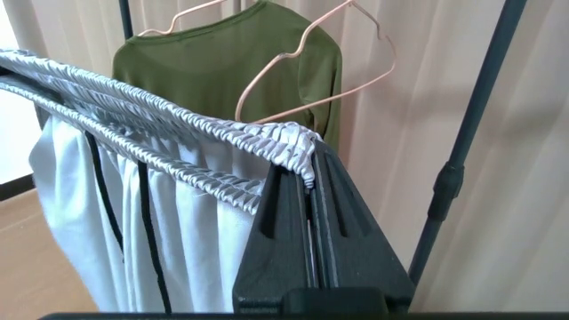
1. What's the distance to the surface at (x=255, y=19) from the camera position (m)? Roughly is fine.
Looks like 0.56 meters.
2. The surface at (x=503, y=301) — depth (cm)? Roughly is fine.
74 centimeters or so.
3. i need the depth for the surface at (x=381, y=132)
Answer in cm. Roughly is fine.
Roughly 66 centimeters from the viewpoint.
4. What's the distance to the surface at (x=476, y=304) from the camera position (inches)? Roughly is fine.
Approximately 30 inches.
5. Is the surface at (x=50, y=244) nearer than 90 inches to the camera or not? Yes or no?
yes
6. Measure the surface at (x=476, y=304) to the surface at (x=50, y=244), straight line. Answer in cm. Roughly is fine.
It comes to 153 centimeters.
